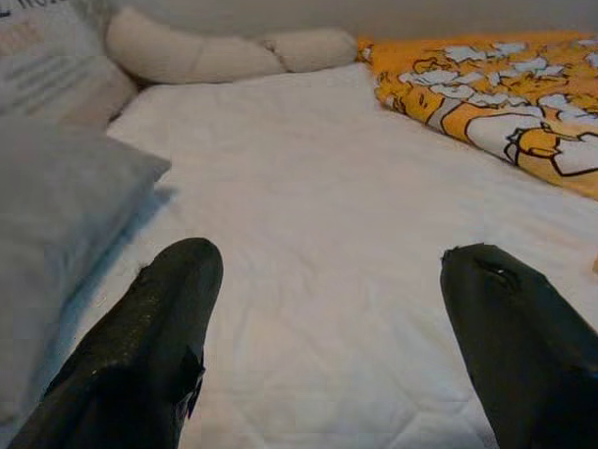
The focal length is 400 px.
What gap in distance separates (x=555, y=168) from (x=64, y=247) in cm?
61.9

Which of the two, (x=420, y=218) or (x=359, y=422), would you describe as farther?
(x=420, y=218)

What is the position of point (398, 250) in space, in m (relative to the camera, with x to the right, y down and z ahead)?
(0.115, 0.030, 0.466)

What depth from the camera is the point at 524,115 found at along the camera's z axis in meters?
0.674

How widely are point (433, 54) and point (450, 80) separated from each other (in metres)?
0.250

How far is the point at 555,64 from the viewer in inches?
40.68

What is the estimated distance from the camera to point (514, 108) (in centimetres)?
79.8

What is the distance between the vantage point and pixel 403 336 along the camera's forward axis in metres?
0.371

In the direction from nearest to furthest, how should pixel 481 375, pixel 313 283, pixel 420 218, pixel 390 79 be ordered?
pixel 481 375
pixel 313 283
pixel 420 218
pixel 390 79

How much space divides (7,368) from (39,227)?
129 millimetres

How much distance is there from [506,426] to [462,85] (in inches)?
39.32

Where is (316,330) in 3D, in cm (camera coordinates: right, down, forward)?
(1.7, 10.0, 37.5)

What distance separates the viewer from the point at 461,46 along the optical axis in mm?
1274

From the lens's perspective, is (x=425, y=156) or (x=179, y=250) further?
(x=425, y=156)

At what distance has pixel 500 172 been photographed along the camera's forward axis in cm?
60.3

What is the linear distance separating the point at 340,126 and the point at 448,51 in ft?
2.148

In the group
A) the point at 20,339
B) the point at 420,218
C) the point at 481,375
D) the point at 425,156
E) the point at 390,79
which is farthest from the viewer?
the point at 390,79

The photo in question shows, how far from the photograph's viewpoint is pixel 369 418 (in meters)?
0.326

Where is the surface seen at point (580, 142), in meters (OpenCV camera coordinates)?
(0.413, -0.119, 0.588)

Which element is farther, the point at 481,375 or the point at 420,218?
the point at 420,218

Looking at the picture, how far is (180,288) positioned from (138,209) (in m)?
0.527

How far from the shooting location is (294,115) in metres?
0.880

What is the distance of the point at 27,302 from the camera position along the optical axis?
0.329m
